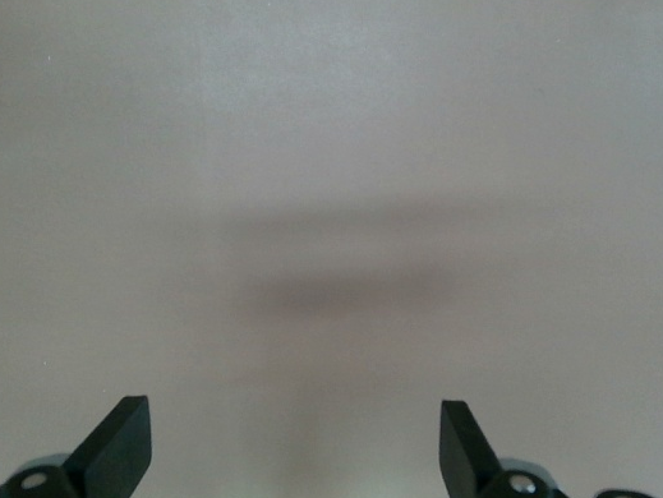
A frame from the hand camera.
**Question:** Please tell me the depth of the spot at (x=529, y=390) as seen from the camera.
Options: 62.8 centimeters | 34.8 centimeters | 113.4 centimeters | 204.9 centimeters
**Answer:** 62.8 centimeters

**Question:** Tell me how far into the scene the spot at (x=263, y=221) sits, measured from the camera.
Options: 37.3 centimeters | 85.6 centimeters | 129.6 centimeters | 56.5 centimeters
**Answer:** 56.5 centimeters

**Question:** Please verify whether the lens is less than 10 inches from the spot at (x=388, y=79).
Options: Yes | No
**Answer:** No

